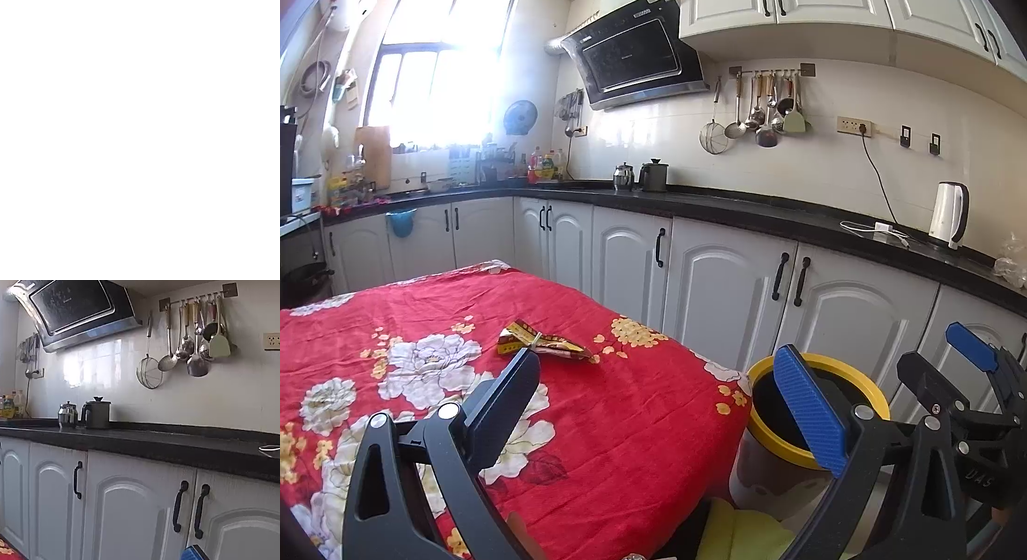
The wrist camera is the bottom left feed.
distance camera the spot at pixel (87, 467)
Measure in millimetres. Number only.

868

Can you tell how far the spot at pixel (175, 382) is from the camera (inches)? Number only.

52

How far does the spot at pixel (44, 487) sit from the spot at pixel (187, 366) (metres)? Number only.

0.82

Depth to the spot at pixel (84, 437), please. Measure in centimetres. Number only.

85

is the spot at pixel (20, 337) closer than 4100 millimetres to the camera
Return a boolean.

true

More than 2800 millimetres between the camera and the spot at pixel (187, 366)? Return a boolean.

false

